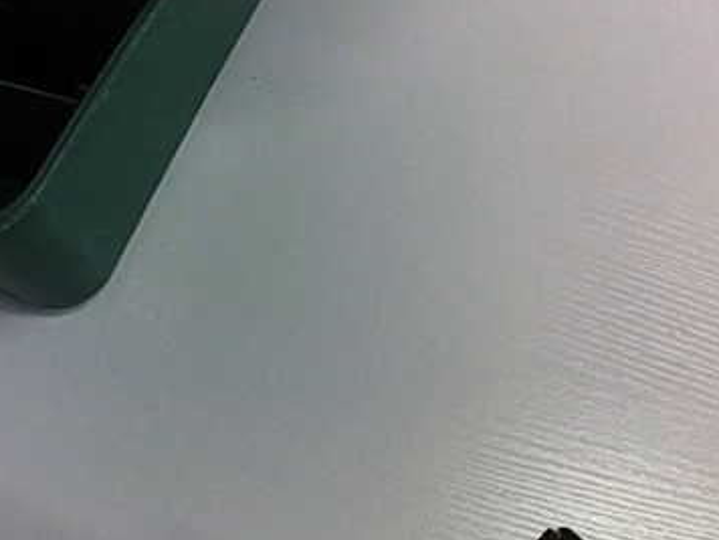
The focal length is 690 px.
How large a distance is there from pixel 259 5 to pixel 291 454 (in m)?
0.211

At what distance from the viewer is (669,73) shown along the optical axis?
0.299m

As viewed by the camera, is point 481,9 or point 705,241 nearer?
point 705,241

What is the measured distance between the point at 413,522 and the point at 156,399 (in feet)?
0.326

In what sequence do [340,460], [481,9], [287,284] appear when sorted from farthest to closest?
[481,9] → [287,284] → [340,460]

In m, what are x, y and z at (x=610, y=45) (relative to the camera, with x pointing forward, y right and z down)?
(0.305, 0.123, -0.104)

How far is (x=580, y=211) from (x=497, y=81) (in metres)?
0.070

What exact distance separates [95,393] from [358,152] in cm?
14.0

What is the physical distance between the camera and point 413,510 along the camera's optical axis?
0.222m

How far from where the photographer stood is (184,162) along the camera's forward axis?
276mm

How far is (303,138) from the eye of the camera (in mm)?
281

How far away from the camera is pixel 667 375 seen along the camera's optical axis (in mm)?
241

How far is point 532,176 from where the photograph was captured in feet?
0.900

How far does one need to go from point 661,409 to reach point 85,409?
0.210 metres

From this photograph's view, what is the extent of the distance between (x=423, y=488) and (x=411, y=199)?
11.0cm

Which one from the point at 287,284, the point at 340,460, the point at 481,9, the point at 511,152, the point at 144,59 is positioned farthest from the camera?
the point at 481,9

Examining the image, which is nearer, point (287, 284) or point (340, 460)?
point (340, 460)

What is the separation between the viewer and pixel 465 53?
0.301 metres

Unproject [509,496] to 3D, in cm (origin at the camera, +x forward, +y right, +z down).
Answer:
(22.4, 5.3, 7.7)

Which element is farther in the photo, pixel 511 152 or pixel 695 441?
pixel 511 152

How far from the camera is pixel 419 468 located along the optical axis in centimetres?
22.8

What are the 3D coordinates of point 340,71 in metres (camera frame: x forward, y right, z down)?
(0.296, -0.007, -0.087)

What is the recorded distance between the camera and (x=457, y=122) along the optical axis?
28.5 centimetres
